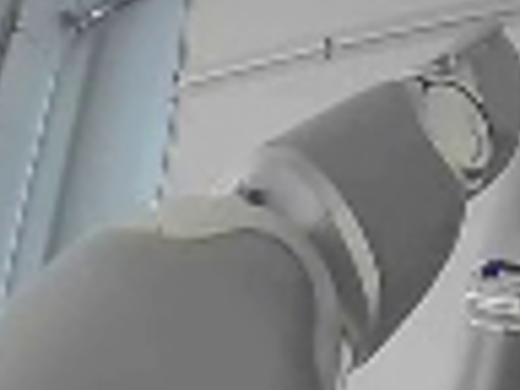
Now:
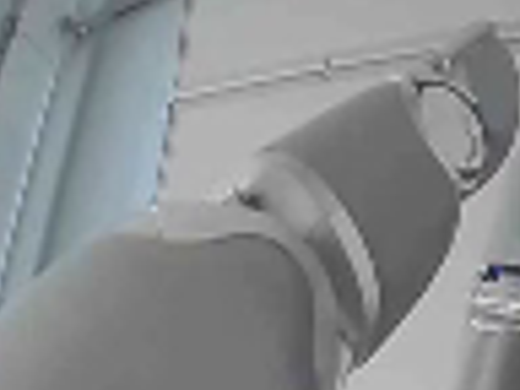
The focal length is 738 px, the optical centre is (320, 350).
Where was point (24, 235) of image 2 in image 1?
[31, 229]
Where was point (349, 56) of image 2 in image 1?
[351, 35]
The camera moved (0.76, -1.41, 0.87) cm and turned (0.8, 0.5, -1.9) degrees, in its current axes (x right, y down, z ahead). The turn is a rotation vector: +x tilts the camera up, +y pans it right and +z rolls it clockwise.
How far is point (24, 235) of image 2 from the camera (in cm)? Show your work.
Same point in image 1: (31, 229)
Lens distortion: too large to triangulate
Depth by eye ≈ 196.9 cm
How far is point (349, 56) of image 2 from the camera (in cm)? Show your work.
Same point in image 1: (351, 35)
Lens distortion: too large to triangulate
Depth by eye ≈ 130.7 cm
